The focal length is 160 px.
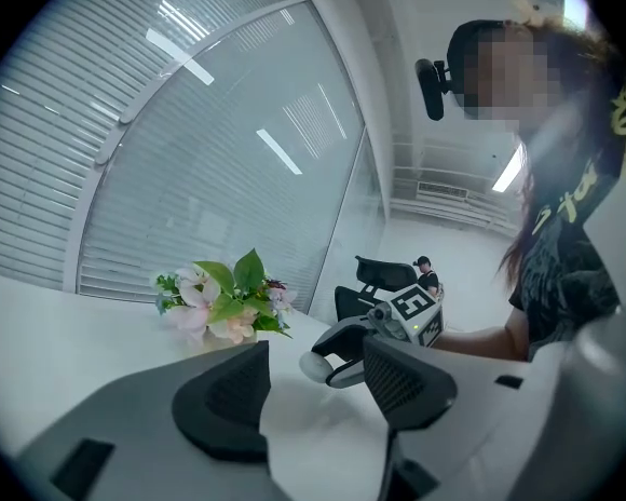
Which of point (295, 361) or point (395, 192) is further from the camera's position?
point (395, 192)

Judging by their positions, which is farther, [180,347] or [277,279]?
[277,279]

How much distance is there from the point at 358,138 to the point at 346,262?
1083 millimetres

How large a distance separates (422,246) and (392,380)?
3.335 metres

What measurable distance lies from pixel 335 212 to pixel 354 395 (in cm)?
99.0

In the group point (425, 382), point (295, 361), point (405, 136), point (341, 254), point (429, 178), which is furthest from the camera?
point (429, 178)

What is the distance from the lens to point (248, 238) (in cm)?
56.1

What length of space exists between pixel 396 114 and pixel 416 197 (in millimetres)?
1428

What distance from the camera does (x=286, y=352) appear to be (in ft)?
1.158

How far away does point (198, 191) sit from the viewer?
1.238 feet

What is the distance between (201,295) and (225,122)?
0.496m

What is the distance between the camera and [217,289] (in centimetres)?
17.1

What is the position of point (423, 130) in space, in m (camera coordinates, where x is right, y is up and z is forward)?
(1.600, 1.774, 1.803)

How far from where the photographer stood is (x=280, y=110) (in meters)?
0.521

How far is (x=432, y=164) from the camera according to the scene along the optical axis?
7.500ft

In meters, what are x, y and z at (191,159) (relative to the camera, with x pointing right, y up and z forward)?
(-0.315, 0.241, 0.337)

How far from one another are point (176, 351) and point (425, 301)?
0.400 m

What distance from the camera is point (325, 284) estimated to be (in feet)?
3.792

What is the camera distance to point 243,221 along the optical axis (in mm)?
527

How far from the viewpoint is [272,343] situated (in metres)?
0.369

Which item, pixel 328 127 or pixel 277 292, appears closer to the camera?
pixel 277 292

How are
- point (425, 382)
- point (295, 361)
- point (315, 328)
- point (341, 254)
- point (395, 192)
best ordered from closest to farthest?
point (425, 382), point (295, 361), point (315, 328), point (341, 254), point (395, 192)

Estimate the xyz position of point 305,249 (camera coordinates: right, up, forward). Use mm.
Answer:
(-38, 3, 885)
